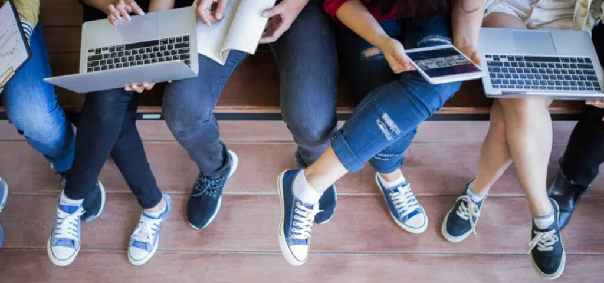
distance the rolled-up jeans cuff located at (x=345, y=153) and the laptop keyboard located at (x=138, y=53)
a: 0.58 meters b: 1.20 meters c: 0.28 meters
a

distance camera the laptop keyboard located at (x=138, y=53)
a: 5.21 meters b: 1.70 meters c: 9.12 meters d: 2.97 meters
b

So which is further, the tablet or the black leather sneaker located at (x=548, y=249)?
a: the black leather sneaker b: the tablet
a

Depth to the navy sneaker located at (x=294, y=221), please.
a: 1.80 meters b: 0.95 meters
a

